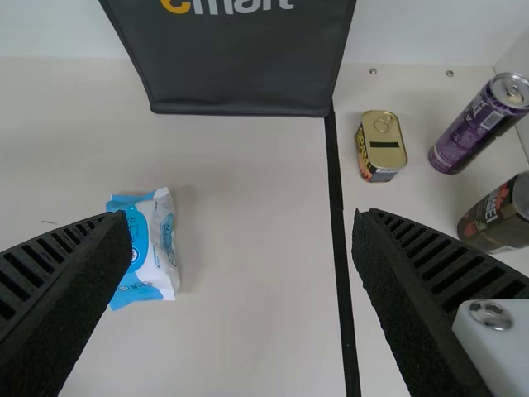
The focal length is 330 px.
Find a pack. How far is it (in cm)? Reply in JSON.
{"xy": [156, 249], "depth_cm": 38.9}
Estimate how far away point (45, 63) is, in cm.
58.1
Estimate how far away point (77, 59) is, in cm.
58.6
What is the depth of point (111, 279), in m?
0.099
